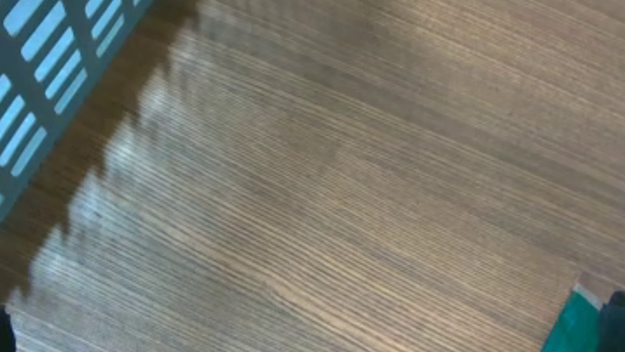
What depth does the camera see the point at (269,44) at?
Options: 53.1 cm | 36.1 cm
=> 36.1 cm
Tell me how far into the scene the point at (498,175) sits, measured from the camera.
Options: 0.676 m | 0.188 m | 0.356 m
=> 0.356 m
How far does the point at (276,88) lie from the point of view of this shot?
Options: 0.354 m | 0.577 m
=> 0.354 m
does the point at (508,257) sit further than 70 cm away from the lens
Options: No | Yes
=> No
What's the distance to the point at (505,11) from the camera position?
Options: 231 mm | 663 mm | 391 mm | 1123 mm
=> 391 mm
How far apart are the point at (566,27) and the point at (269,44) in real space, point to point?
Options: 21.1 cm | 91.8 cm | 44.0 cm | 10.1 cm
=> 21.1 cm
